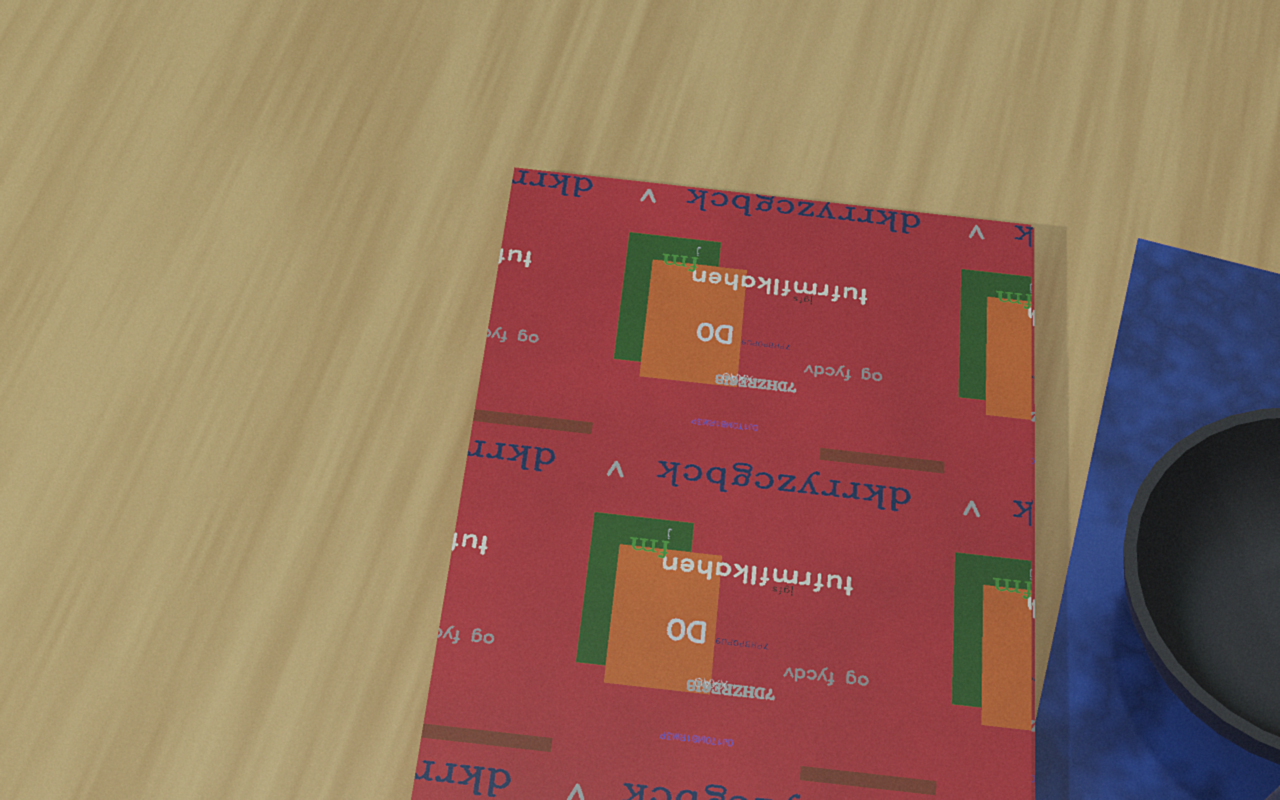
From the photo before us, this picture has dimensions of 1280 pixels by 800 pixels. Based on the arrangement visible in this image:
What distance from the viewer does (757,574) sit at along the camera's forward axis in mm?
578

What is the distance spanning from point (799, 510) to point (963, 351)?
0.219 ft

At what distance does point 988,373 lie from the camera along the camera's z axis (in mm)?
617

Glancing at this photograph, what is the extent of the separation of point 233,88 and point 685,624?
0.212m

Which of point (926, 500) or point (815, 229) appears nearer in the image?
point (926, 500)

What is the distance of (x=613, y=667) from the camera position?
562 mm

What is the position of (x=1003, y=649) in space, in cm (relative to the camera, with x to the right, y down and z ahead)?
(8.6, 5.9, 57.1)

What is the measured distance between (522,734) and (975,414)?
0.478ft

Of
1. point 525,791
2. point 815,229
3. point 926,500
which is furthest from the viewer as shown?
point 815,229

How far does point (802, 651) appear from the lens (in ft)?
1.861

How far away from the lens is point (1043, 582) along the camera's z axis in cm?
59.4

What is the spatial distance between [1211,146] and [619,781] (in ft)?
0.871

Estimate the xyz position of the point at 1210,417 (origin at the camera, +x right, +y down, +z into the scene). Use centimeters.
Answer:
(14.8, 0.5, 62.4)

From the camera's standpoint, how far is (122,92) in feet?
2.189

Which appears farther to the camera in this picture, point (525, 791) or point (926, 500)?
point (926, 500)

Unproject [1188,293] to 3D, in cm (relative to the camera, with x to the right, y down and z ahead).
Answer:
(14.7, -2.9, 64.8)

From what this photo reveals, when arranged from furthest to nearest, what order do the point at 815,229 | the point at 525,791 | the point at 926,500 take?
the point at 815,229 > the point at 926,500 > the point at 525,791

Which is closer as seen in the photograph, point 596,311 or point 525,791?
point 525,791

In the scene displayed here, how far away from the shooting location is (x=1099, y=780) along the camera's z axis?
1.846 feet

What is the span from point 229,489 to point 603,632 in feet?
0.335

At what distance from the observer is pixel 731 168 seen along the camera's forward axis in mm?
664

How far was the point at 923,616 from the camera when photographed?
575mm

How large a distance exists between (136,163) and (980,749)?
27.7 cm
